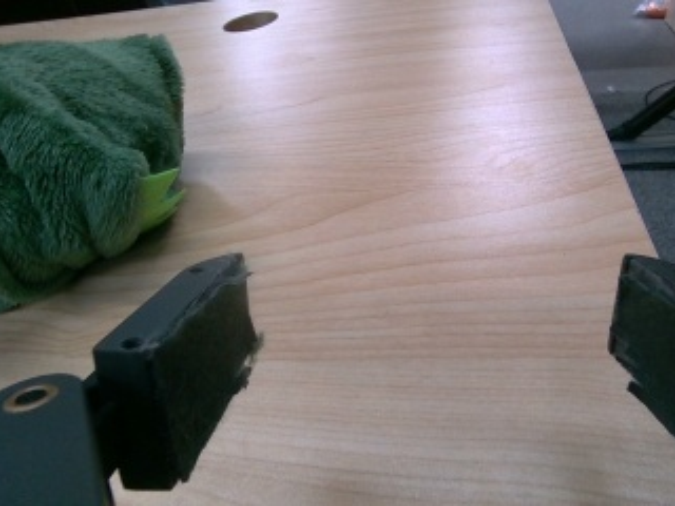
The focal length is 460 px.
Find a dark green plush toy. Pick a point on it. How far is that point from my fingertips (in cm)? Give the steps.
Where the fingertips would meet: pixel (429, 287), depth ≈ 11.2 cm
Dark green plush toy: pixel (66, 108), depth ≈ 16.6 cm
Ahead = object depth - fingertip depth = 16.6 - 11.2 = 5.4 cm
Right of the fingertips ≈ -12.8 cm
Down from the fingertips ≈ -6.2 cm
Straight-line distance = sqrt(ahead^2 + right^2 + down^2) = sqrt(5.4^2 + (-12.8)^2 + (-6.2)^2) = 15.2 cm
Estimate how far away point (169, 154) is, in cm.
20.2
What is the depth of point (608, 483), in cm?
10.9
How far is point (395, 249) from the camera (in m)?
0.174
